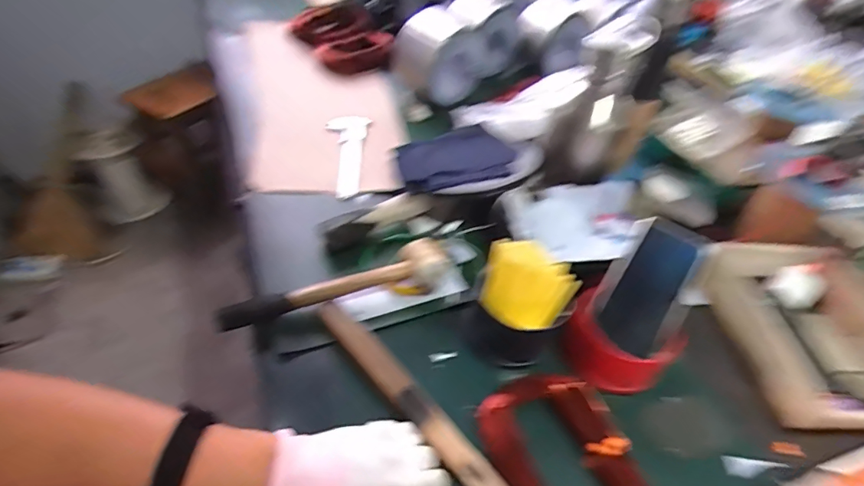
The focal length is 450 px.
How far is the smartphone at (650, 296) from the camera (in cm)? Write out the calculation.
Edge pixels: (680, 225), (619, 348)
Physical size across the line of sight ≈ 15.2 cm
Size in the image = sqrt((680 - 619)^2 + (348 - 225)^2) = 137 px
Distance = focal length * physical size / size in the image = 450 * 15.2 / 137 = 49.9 cm
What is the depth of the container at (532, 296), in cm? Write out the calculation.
Edge pixels: (543, 247), (494, 361)
Physical size across the line of sight ≈ 13.7 cm
Size in the image = sqrt((543 - 494)^2 + (361 - 247)^2) = 124 px
Distance = focal length * physical size / size in the image = 450 * 13.7 / 124 = 49.7 cm
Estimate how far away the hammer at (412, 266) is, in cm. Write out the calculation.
Edge pixels: (222, 331), (446, 252)
Physical size across the line of sight ≈ 27.0 cm
Size in the image = sqrt((446 - 222)^2 + (331 - 252)^2) = 238 px
Distance = focal length * physical size / size in the image = 450 * 27.0 / 238 = 51.1 cm
